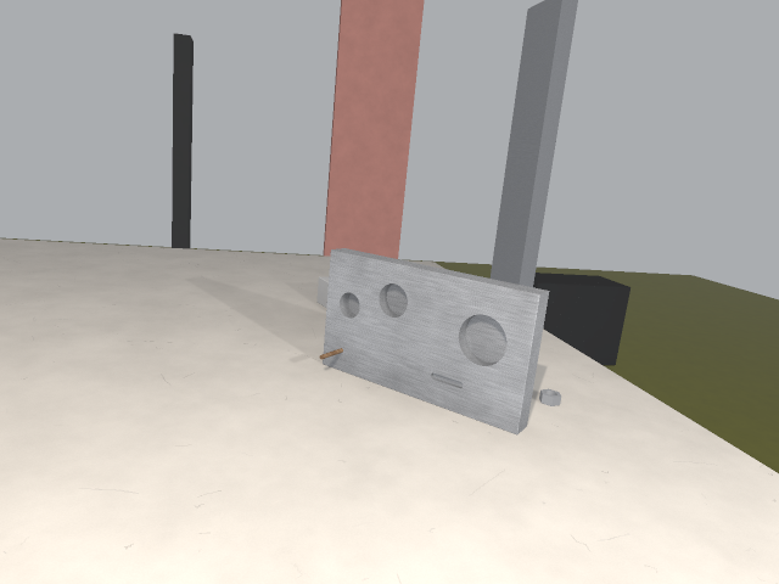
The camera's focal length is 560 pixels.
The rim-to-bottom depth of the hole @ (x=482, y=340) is 12 millimetres.
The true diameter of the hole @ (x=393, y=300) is 29 millimetres.
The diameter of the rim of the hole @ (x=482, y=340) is 40 millimetres.
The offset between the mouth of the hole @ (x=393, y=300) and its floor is 11 millimetres.
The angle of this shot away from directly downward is 77 degrees.
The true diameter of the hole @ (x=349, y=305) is 23 millimetres.
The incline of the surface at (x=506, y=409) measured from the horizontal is 90 degrees.
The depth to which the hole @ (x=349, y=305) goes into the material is 13 millimetres.
